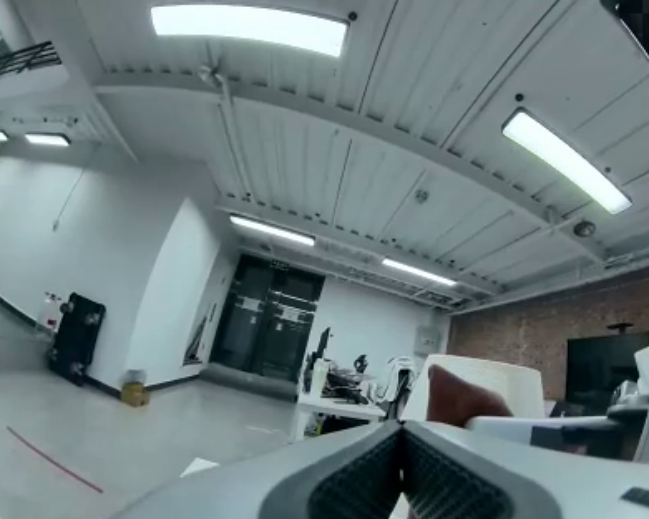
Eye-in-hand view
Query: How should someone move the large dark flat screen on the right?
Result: Hold it firmly by its frame or base with both hands, and avoid pressing on the screen.
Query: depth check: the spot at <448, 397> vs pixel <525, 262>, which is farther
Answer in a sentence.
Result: Pixel <525, 262> is the farther one.
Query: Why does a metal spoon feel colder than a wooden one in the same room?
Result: Metal conducts heat away from your hand faster than wood does.
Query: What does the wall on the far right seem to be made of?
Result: It seems to be made of brick.
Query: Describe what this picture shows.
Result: It shows a wide, tilted view of an indoor workspace with a white ceiling, bright lights, dark double doors, a cluttered white desk and a dark screen, with a gripper's dark textured fingers at the bottom.
